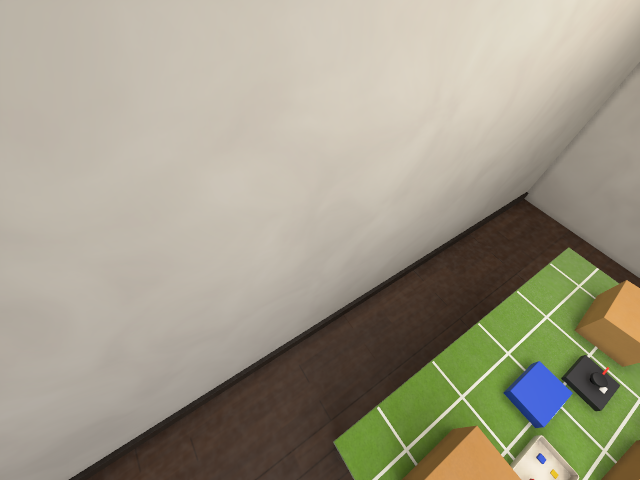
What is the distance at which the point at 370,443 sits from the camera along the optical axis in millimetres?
1002

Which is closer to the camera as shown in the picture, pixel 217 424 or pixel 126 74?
pixel 126 74

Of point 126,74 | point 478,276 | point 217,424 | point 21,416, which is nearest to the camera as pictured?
point 126,74

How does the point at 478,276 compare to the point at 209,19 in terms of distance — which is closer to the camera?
the point at 209,19

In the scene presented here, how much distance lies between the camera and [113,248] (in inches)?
24.40

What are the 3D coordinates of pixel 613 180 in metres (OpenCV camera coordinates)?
(2.294, -0.465, 2.211)

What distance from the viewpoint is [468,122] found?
1124mm

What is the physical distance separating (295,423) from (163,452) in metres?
0.717

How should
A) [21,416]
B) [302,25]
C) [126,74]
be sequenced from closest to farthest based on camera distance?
[126,74] → [302,25] → [21,416]

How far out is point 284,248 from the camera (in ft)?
3.319

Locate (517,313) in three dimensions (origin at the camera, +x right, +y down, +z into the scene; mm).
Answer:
(923, 344, 1322)

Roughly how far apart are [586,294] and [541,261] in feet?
3.739

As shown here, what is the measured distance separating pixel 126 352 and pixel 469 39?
1.400 m

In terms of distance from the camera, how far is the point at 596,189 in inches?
91.47

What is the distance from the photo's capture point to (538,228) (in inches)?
102.82

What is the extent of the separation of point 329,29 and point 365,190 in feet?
1.855

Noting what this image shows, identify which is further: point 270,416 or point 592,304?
point 270,416

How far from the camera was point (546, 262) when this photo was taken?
93.97 inches

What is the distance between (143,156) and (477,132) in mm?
1276

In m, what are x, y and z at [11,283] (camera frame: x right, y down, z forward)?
(-0.597, 0.084, 0.547)

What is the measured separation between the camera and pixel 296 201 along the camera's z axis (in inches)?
33.98

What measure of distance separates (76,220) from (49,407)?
774mm

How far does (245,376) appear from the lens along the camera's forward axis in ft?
5.706
